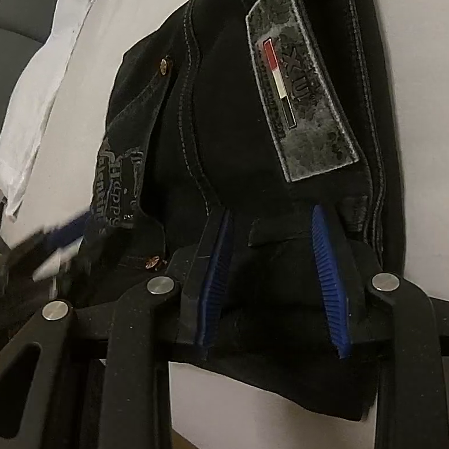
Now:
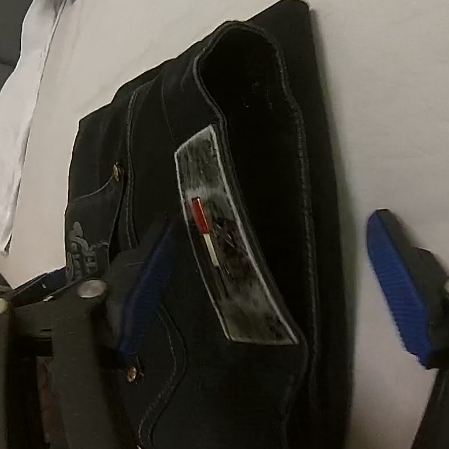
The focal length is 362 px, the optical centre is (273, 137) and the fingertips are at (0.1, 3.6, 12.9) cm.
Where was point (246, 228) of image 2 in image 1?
[315, 51]
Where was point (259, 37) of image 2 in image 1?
out of view
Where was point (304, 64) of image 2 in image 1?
out of view
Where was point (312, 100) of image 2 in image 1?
out of view
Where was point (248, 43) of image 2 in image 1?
out of view
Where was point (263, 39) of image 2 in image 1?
out of view
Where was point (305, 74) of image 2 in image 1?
out of view
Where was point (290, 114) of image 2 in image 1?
out of view
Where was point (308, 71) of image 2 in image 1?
out of view
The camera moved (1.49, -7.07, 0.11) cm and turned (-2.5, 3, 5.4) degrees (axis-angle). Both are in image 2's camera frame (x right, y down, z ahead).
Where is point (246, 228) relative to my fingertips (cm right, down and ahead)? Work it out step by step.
Same point in image 1: (315, 51)
Lens distortion: small
Without the rotation = (315, 51) rotated by (2.5, -3, -5.4) degrees = (287, 32)
Disparity in y = 32 - 228 = -196 px
Pixels from centre = 32 - 137 = -105 px
Depth = (focal length * move down - pixels from centre * move ahead) / disparity = (362 * (-7.07) - (-105) * 0.11) / (-196) = (-2559.34 - (-11.55)) / (-196) = -2547.79 / (-196) = 13.0 cm
Right of the camera = (x - centre x) * depth / focal length = (246 - 273) * 13.0 / 362 = -1.0 cm
Down from the camera = (y - centre y) * depth / focal length = (228 - 137) * 13.0 / 362 = 3.3 cm
From the fingertips = (right, down, depth) - fingertips = (-1.0, 3.3, 13.0) - (0.1, 3.6, 12.9) = (-1.1, -0.3, 0.1) cm
Between the fingers? yes
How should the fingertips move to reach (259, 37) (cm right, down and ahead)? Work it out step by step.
Same point in image 1: out of view, so can't triangulate
Depth by eye: about 15.9 cm
Right of the camera = (x - centre x) * depth / focal length = (259 - 273) * 15.9 / 362 = -0.6 cm
Down from the camera = (y - centre y) * depth / focal length = (37 - 137) * 15.9 / 362 = -4.4 cm
From the fingertips = (right, down, depth) - fingertips = (-0.6, -4.4, 15.9) - (0.1, 3.6, 12.9) = (-0.7, -8.0, 3.0) cm
Between the fingers? no
